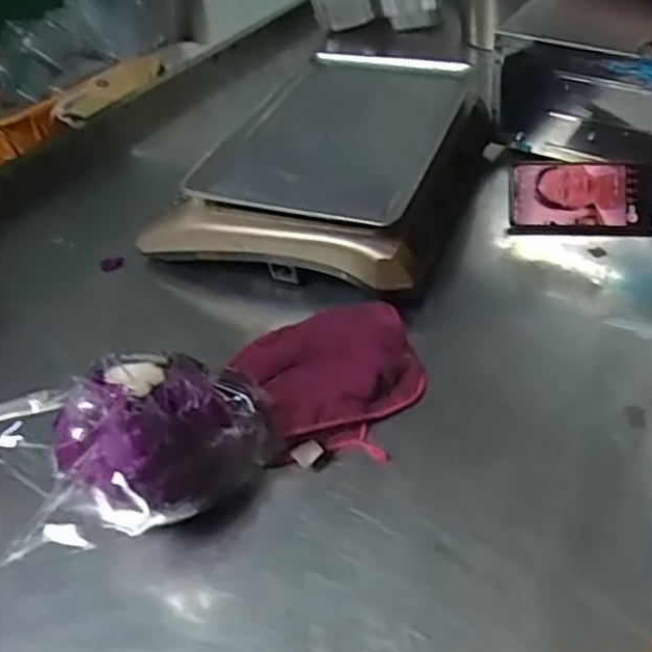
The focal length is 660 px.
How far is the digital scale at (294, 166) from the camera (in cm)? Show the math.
Opposite edges: (137, 248), (472, 82)
Physical span ~ 44.6 cm
Span in pixels = sqrt((472 - 137)**2 + (248 - 82)**2) = 374 px
Distance = focal length * physical span / span in pixels = 660 * 44.6 / 374 = 78.7 cm
